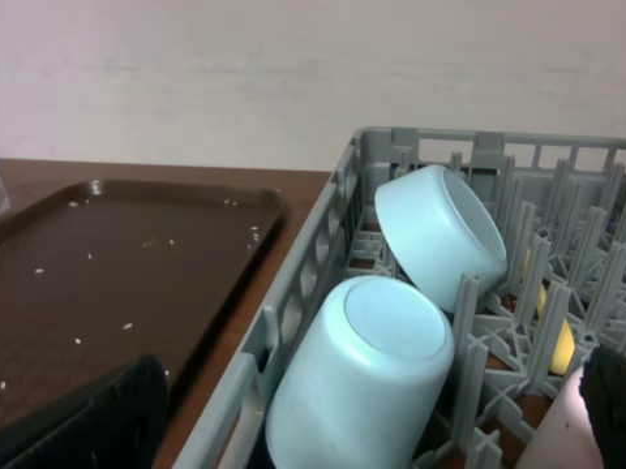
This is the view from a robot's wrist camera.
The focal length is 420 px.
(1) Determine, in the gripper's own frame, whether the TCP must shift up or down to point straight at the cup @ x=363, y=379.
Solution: down
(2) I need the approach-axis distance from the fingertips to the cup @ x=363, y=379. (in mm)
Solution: 47
